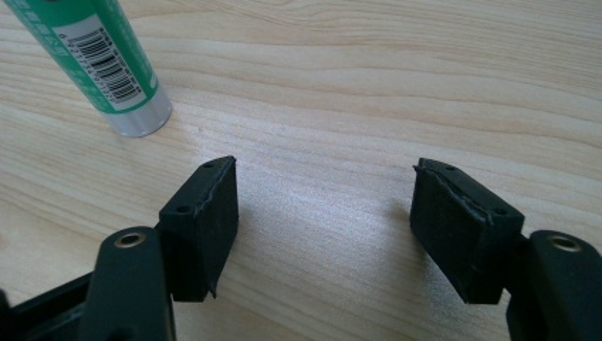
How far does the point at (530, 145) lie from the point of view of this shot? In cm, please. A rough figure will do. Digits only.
12
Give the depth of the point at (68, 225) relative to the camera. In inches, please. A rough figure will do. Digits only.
4
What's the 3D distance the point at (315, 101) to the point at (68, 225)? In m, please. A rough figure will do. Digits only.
0.10
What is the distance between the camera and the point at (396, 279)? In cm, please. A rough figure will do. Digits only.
10
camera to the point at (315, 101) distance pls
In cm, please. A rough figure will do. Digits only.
13
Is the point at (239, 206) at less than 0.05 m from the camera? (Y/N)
N
